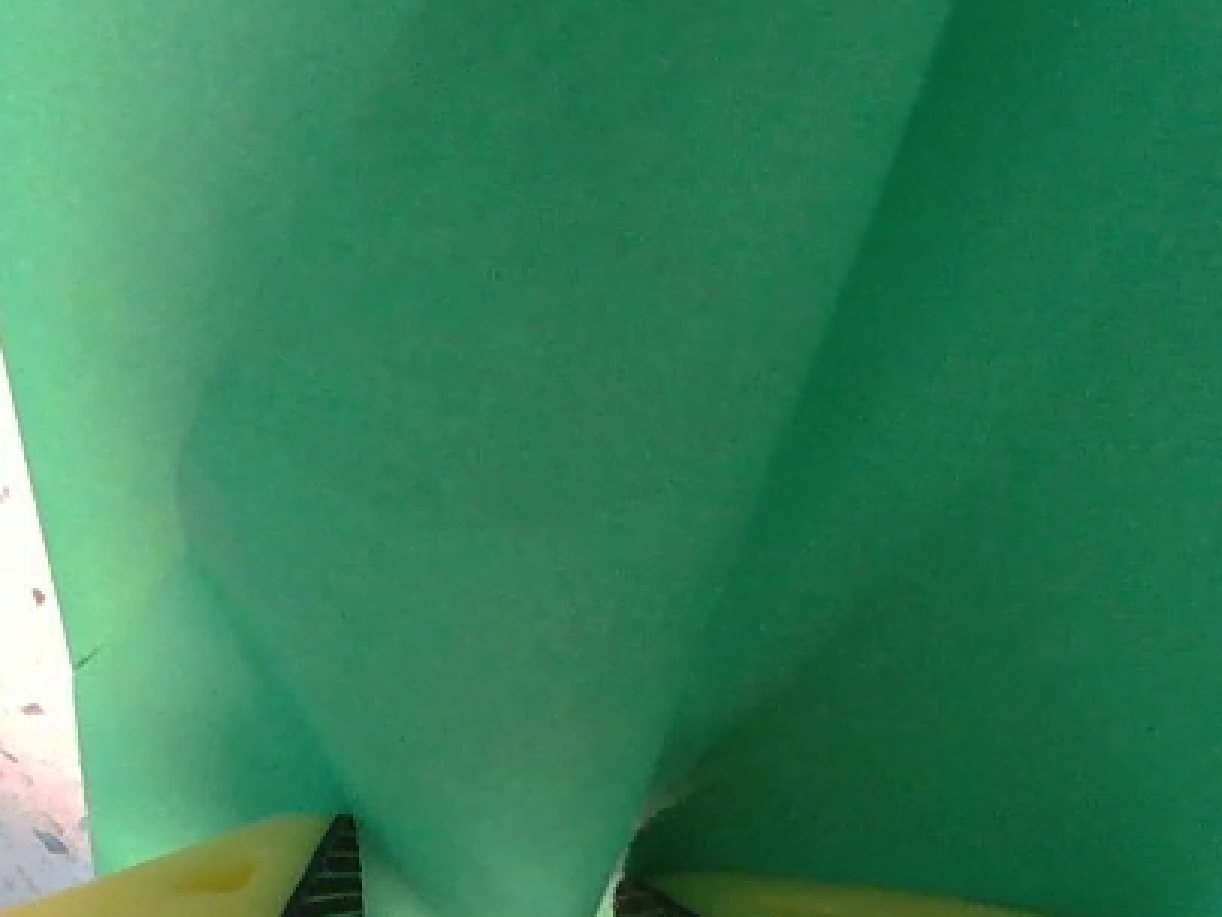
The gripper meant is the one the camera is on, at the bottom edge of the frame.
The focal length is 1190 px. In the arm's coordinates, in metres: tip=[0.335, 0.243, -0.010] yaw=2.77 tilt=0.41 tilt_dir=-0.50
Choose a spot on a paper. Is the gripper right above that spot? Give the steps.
Paper: pixel (565, 309)
Spot straight below the gripper: (528, 875)
Gap right in the image ≈ 0.003 m
Gap up in the image ≈ 0.046 m
Image right, in the arm's axes = (cos(yaw), sin(yaw)) = (cos(2.77), sin(2.77)) = (-0.932, 0.363)
Image up, in the arm's axes = (-sin(yaw), cos(yaw)) = (-0.363, -0.932)
Move = gap right · image right + gap up · image up = 0.003 · (-0.932, 0.363) + 0.046 · (-0.363, -0.932) = (-0.019, -0.042) m
Target = tip + move = (0.335, 0.243) + (-0.019, -0.042) = (0.316, 0.201) m
Length of the move = √((-0.019)² + (-0.042)²) = 0.046 m
Lined up (within 0.02 m)? 0.046 ≥ 0.02, so no
